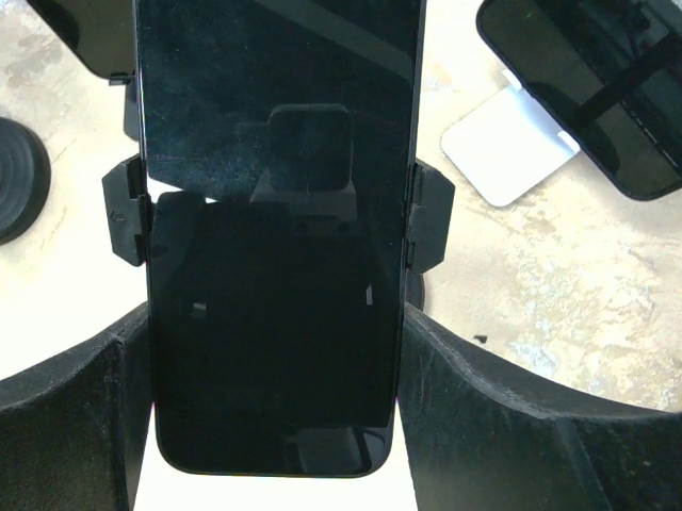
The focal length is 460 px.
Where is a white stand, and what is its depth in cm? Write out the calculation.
Pixel: (509, 146)
Endpoints: (474, 111), (541, 182)
Size in the image = √((541 − 474)² + (182 − 111)²) = 98 px
Real size ≈ 6.7 cm
Depth = focal length × real size / size in the image = 460 × 6.7 / 98 = 31.4 cm
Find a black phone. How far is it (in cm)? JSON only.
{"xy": [616, 61], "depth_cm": 23.2}
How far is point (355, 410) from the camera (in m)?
0.13
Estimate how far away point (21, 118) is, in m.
0.40
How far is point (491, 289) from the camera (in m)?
0.32
